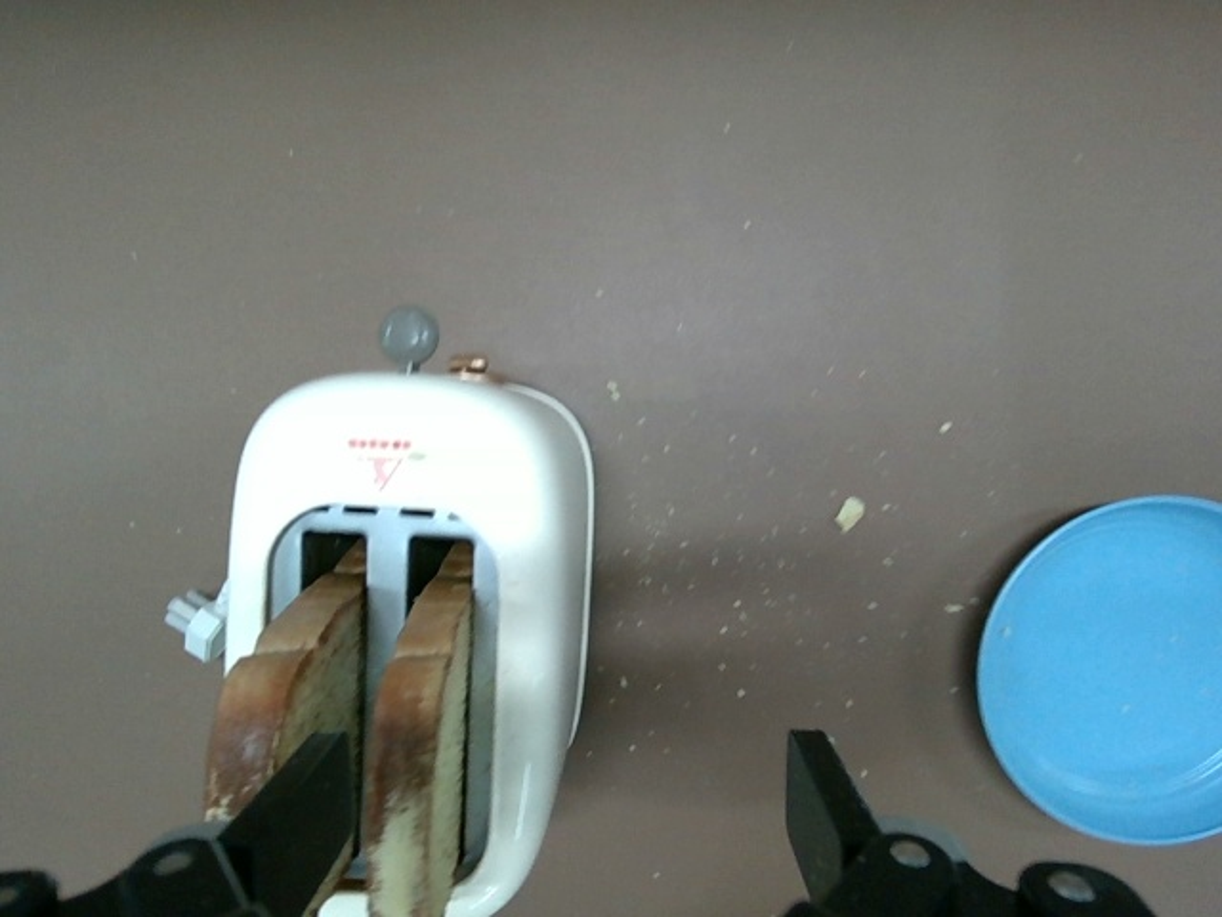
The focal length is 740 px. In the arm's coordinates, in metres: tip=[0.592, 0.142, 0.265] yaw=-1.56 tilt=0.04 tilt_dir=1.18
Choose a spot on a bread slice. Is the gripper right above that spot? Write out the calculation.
Bread slice: pixel (417, 726)
Where the gripper would land: (618, 538)
Error right in the image: about -0.049 m
Error up in the image: about -0.015 m
Image right, in the arm's axes = (cos(yaw), sin(yaw)) = (cos(-1.56), sin(-1.56)) = (0.011, -1.000)
Image up, in the arm's axes = (-sin(yaw), cos(yaw)) = (1.000, 0.011)
Move = error right * image right + error up * image up = -0.049 * (0.011, -1.000) + (-0.015) * (1.000, 0.011) = (-0.016, 0.049) m
Goal = tip + move = (0.592, 0.142) + (-0.016, 0.049) = (0.576, 0.191) m
Length of the move = sqrt((-0.016)^2 + 0.049^2) = 0.052 m
Lined up (within 0.02 m)? 0.052 >= 0.02, so no
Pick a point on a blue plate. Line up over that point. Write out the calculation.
Blue plate: pixel (1100, 648)
Where the gripper would land: (618, 538)
Error right in the image: about 0.280 m
Error up in the image: about -0.069 m
Image right, in the arm's axes = (cos(yaw), sin(yaw)) = (cos(-1.56), sin(-1.56)) = (0.011, -1.000)
Image up, in the arm's axes = (-sin(yaw), cos(yaw)) = (1.000, 0.011)
Move = error right * image right + error up * image up = 0.280 * (0.011, -1.000) + (-0.069) * (1.000, 0.011) = (-0.066, -0.281) m
Goal = tip + move = (0.592, 0.142) + (-0.066, -0.281) = (0.526, -0.139) m
Length of the move = sqrt((-0.066)^2 + (-0.281)^2) = 0.289 m
Lined up before the move (within 0.02 m)? 0.289 >= 0.02, so no
